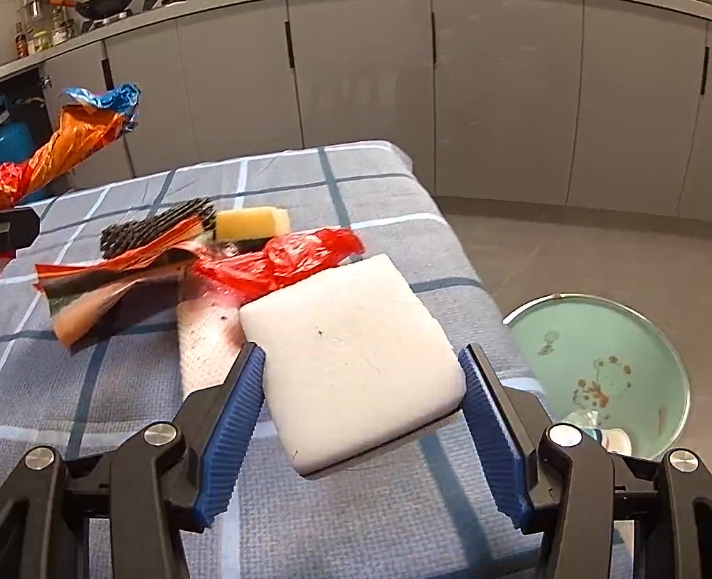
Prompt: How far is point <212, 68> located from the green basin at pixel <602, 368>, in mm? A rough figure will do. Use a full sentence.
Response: Measured point to point, point <212, 68> and the green basin at pixel <602, 368> are 1364 millimeters apart.

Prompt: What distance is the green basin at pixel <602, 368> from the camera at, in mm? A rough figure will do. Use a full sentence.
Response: The green basin at pixel <602, 368> lies at roughly 456 millimeters from the camera.

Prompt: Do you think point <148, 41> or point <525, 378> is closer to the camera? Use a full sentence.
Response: Comparing point <148, 41> with point <525, 378>, the nearer to the camera is point <525, 378>.

